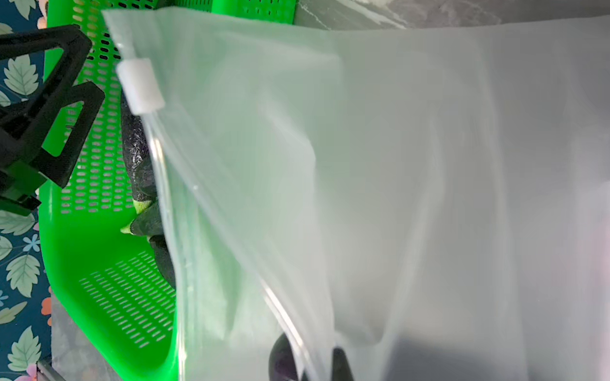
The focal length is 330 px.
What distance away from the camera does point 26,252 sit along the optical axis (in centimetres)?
67.8

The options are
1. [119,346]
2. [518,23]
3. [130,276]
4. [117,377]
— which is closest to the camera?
[518,23]

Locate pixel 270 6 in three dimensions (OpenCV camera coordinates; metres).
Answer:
(-0.024, -0.122, 0.229)

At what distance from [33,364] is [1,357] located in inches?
2.30

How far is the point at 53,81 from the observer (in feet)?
0.649

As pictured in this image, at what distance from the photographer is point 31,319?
694mm

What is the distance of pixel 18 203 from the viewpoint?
0.192m

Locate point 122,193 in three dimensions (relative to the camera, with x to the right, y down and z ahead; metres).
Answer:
(-0.217, 0.003, 0.400)

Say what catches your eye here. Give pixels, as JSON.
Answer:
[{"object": "eggplant", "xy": [284, 376]}]

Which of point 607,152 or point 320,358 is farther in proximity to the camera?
point 607,152

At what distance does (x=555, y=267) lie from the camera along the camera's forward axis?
0.168 m

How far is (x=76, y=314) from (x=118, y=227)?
0.356ft

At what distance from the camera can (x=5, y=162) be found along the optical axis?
17.1 cm

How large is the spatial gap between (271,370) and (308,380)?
121mm

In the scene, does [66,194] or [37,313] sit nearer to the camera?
[66,194]

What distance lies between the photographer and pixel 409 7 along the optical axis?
0.213 metres

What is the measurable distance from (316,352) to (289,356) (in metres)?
0.092

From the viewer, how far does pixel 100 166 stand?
14.96 inches
